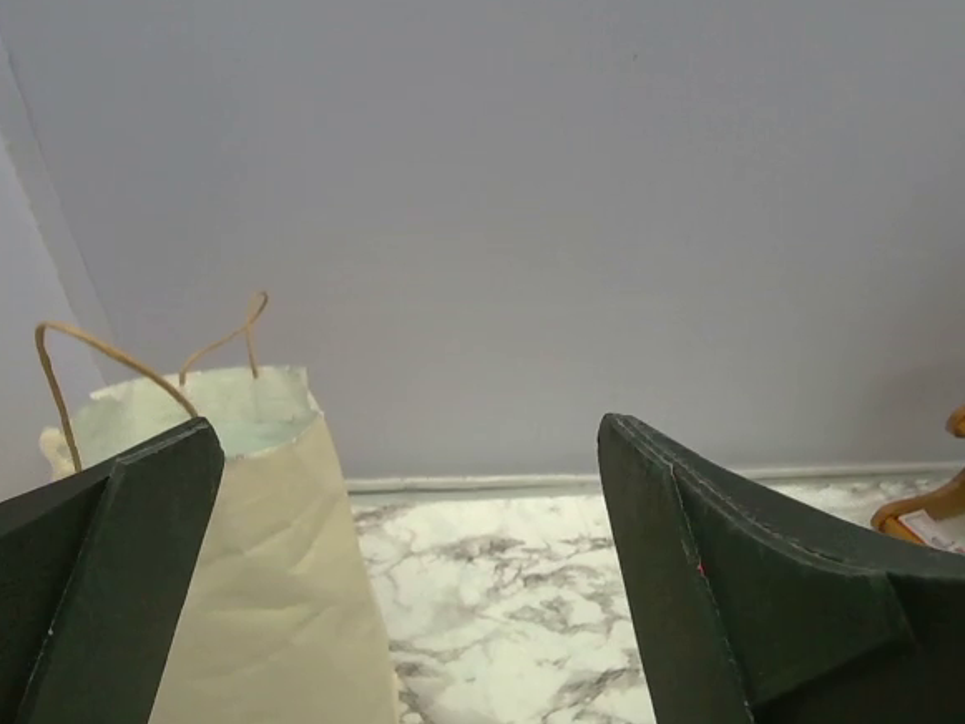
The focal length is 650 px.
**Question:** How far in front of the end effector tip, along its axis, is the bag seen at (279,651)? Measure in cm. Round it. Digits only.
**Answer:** 3

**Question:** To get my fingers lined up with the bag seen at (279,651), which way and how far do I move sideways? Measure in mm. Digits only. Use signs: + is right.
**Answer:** -90

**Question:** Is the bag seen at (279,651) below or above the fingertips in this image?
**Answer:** below

